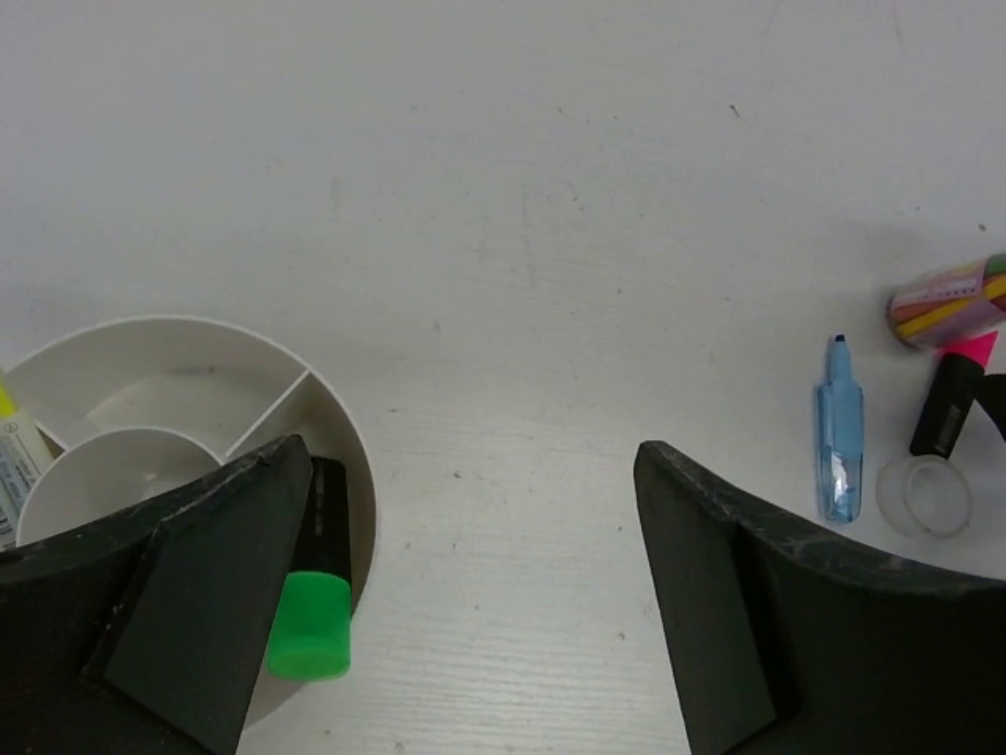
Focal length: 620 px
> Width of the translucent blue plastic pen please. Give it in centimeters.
About 2.7 cm.
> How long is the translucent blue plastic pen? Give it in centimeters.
Looks like 11.5 cm.
